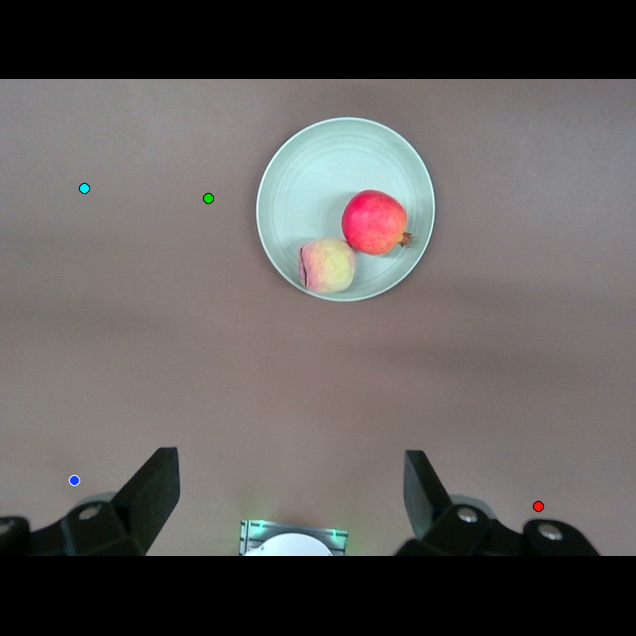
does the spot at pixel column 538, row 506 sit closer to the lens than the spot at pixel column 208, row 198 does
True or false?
False.
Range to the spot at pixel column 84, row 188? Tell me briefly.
Maybe 509 mm.
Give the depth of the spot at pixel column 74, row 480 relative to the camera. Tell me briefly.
671 mm, roughly.
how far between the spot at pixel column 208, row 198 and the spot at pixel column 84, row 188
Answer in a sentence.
They're about 166 mm apart.
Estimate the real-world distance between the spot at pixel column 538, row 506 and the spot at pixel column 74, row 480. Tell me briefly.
Straight line: 818 mm.
